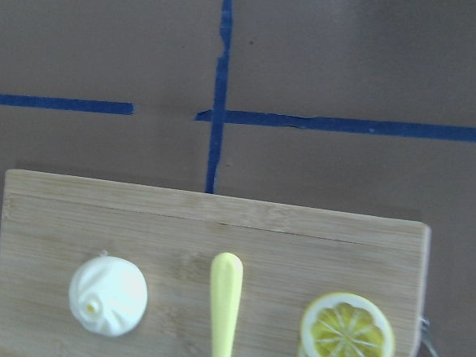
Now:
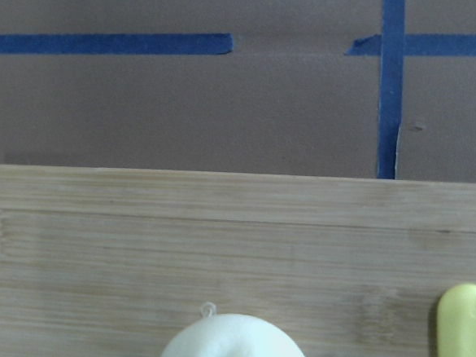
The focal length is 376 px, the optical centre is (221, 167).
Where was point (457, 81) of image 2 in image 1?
[251, 139]
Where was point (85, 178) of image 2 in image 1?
[50, 181]
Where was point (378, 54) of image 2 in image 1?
[210, 121]
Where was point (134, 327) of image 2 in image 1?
[70, 259]
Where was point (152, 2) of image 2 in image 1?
[93, 81]
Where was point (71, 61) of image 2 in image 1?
[50, 113]
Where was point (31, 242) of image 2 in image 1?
[23, 212]
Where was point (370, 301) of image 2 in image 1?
[183, 257]
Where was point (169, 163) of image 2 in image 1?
[97, 174]
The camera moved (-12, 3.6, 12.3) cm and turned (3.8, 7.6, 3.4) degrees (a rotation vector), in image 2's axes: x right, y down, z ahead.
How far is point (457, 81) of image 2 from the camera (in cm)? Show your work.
Match in image 1: (251, 139)
Lens distortion: small
With the camera's turn undone = (251, 139) rotated by (-3.8, -7.6, -3.4) degrees = (200, 164)
Disparity in x = 200 − 457 = -257 px
Pixels from centre = 200 − 221 = -21 px
Depth = (focal length × move right − pixels from centre × move ahead) / disparity = (376 × (-12) − (-21) × 12.3) / (-257) = (-4512 − (-258.3)) / (-257) = -4253.7 / (-257) = 16.6 cm
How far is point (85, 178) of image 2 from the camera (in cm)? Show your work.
Match in image 1: (50, 181)
Lens distortion: small
With the camera's turn undone = (50, 181) rotated by (-3.8, -7.6, -3.4) degrees = (-14, 221)
Disparity in x = -14 − 85 = -99 px
Pixels from centre = -14 − 221 = -235 px
Depth = (focal length × move right − pixels from centre × move ahead) / disparity = (376 × (-12) − (-235) × 12.3) / (-99) = (-4512 − (-2890.5)) / (-99) = -1621.5 / (-99) = 16.4 cm
